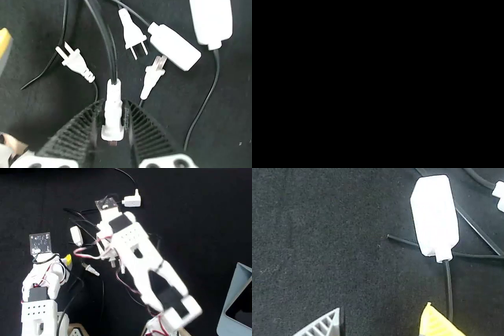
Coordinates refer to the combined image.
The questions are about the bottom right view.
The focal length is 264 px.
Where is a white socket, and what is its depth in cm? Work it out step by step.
Position in the image: (435, 214)
Edge pixels: (427, 176), (443, 260)
Size in the image = sqrt((443 - 427)**2 + (260 - 176)**2) = 86 px
True size ~ 5.8 cm
Depth = focal length * true size / size in the image = 264 * 5.8 / 86 = 17.8 cm
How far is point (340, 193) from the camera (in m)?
0.212
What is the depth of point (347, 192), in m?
0.212
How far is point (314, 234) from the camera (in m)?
0.200
